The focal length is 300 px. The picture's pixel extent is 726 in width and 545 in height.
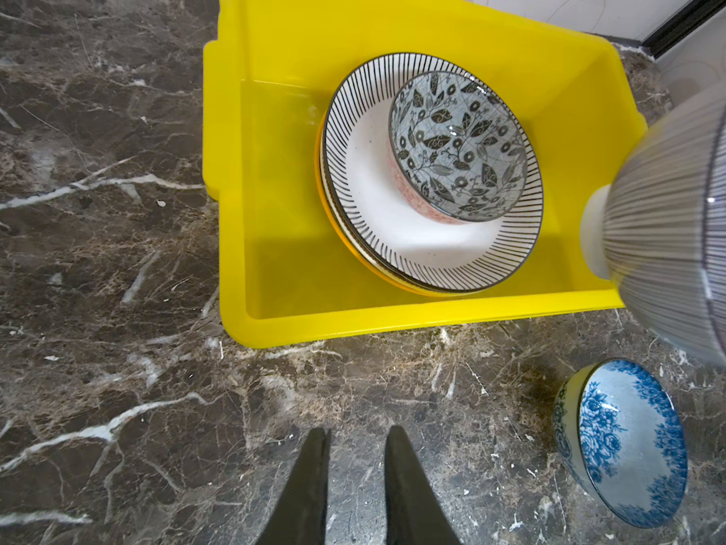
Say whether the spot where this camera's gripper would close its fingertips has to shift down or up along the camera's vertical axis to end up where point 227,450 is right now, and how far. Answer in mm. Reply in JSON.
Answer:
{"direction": "down", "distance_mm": 67}

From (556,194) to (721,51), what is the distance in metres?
0.467

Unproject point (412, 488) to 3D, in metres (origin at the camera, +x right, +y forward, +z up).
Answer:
(0.011, 0.070, -0.046)

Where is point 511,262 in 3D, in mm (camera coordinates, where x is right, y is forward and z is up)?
(121, 254, 7)

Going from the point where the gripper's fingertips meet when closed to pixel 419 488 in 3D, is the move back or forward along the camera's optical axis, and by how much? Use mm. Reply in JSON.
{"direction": "back", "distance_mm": 24}

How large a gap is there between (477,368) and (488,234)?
116mm

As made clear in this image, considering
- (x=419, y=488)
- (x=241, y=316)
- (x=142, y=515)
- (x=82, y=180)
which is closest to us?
(x=419, y=488)

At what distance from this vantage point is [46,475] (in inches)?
7.26

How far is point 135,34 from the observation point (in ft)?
0.874

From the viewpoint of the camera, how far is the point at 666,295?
0.116 metres

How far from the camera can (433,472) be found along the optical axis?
10.05 inches

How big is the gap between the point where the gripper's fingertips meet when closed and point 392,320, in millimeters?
82

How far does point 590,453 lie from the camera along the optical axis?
29.4cm

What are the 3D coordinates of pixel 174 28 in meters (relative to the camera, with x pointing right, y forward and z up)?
(-0.174, 0.278, 0.210)

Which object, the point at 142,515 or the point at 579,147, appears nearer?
the point at 142,515

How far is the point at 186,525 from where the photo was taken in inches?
7.85

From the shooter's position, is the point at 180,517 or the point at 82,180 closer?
the point at 180,517

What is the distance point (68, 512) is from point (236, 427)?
10.1 centimetres

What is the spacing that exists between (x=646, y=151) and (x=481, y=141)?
153 millimetres

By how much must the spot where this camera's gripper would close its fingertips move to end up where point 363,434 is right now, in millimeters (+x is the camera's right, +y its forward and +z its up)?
(3, 151, -70)

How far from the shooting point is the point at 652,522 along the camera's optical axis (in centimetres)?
24.2

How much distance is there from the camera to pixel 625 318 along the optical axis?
0.365 meters

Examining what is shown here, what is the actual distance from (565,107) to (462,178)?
0.181 metres

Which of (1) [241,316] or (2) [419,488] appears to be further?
(1) [241,316]

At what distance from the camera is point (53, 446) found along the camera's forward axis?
18.8 cm

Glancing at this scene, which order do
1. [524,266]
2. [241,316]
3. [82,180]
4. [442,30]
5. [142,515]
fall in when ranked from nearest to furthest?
[241,316] → [142,515] → [82,180] → [442,30] → [524,266]

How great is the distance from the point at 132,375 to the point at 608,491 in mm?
391
